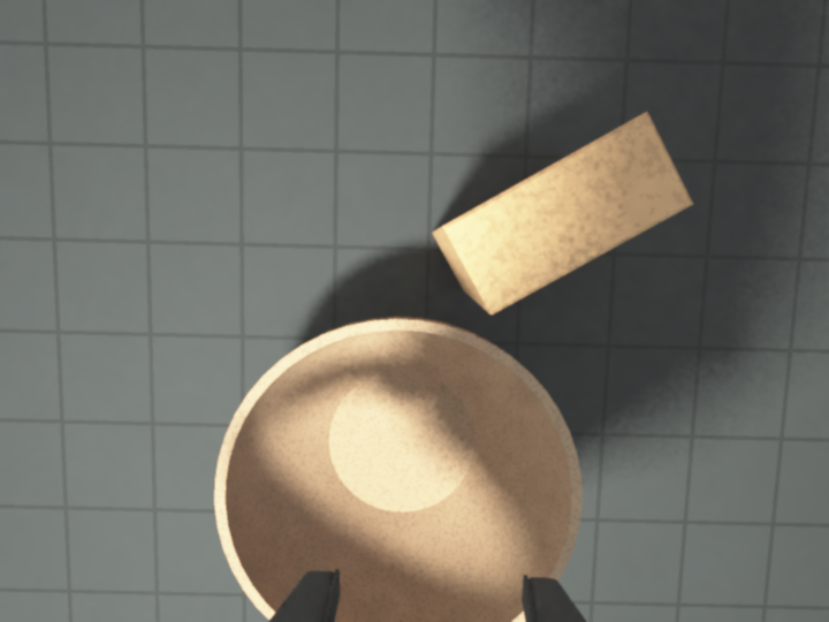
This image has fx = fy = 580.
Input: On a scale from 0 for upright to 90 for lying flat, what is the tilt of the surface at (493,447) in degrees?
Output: ~42°.
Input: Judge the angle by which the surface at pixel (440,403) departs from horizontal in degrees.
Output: ~0°.
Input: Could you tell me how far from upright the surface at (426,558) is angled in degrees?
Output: ~35°.
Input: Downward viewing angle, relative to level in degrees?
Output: ~84°.
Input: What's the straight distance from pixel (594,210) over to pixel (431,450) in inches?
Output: ~4 in.
